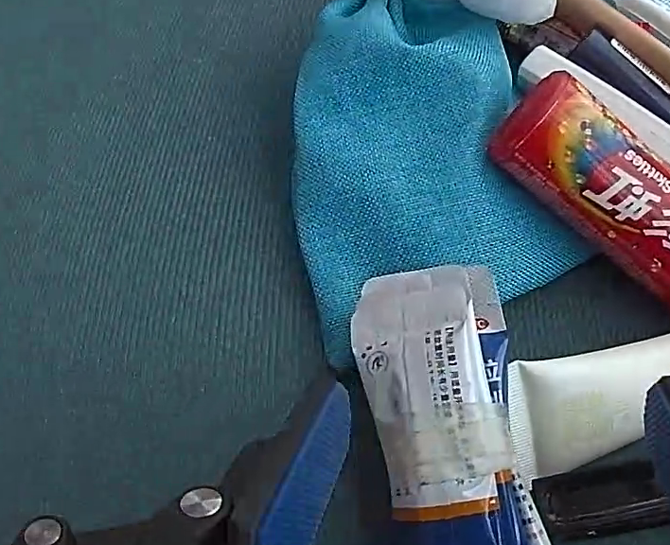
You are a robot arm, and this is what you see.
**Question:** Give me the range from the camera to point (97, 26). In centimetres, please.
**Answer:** 22.9 centimetres.

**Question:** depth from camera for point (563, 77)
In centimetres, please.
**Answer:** Its depth is about 14.8 centimetres.

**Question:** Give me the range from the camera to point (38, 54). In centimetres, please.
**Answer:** Point (38, 54) sits about 22.2 centimetres away.

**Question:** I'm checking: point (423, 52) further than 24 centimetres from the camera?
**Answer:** no

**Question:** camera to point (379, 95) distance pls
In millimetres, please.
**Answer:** Close to 168 millimetres.

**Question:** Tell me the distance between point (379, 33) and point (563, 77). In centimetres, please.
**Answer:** Somewhere around 5.7 centimetres.

